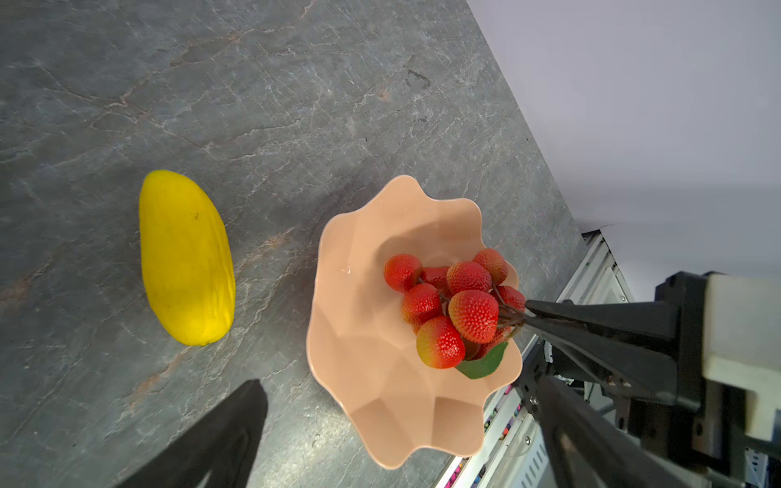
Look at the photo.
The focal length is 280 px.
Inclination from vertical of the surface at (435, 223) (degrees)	39
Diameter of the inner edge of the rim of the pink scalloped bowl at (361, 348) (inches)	9
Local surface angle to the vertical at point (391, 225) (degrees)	45
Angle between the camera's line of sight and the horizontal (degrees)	59
